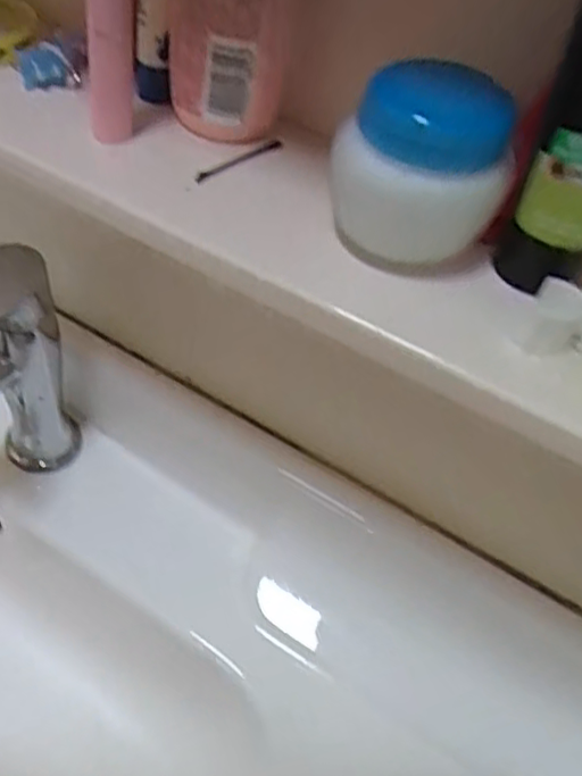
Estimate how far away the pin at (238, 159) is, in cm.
30.6
